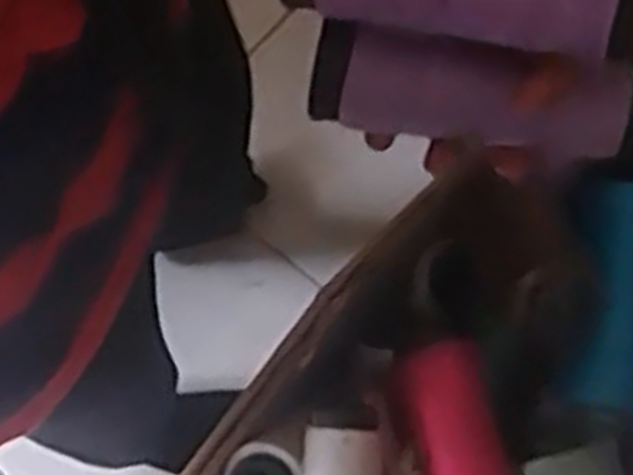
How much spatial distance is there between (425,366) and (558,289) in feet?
0.23

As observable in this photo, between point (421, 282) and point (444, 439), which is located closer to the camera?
point (444, 439)

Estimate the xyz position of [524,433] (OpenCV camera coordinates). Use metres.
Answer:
(0.100, 0.094, 0.563)

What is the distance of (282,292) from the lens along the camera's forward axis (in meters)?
1.33

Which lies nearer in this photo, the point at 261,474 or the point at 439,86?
the point at 439,86

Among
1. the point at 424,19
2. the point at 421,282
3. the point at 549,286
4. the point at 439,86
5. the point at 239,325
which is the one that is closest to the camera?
the point at 424,19

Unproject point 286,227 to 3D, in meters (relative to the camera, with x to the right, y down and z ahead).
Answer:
(-0.038, -0.013, 1.443)

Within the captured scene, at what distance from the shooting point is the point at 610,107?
0.39 meters

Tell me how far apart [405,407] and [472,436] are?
0.115ft

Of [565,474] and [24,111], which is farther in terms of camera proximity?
[565,474]

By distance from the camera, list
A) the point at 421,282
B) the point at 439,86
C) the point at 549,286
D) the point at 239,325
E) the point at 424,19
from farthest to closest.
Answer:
the point at 239,325, the point at 421,282, the point at 549,286, the point at 439,86, the point at 424,19

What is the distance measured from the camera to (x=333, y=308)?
56.4 centimetres

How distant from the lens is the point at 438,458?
531mm

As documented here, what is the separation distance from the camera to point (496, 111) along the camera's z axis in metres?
0.40

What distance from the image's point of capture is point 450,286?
59.5 cm

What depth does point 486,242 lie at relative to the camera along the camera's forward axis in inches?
21.56

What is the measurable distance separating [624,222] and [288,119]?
0.90 metres

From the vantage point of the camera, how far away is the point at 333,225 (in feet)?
4.63

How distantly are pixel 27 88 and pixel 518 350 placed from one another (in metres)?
0.26

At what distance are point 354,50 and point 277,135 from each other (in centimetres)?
102.7

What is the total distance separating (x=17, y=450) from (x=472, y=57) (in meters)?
1.00

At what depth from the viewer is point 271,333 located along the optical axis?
1313mm

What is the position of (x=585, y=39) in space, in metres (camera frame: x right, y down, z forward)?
(0.081, -0.060, 0.349)
